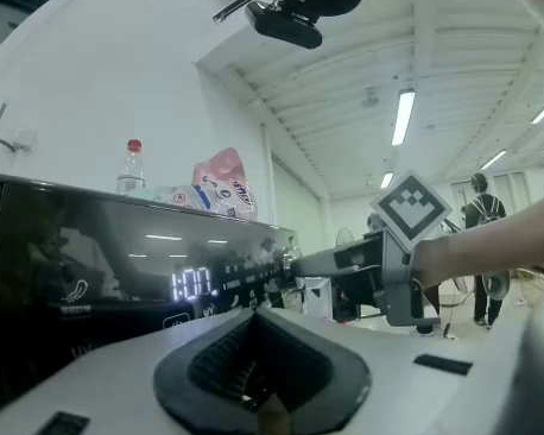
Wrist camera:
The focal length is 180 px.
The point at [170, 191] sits 0.25 m from the camera.
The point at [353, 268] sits 0.19 m from the camera.
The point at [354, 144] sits 3.29 m from the camera.
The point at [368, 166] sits 4.31 m from the camera.
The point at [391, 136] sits 2.96 m from the camera.
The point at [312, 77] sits 1.76 m from the camera.
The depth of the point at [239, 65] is 1.53 m.
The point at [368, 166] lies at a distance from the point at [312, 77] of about 3.26 m.
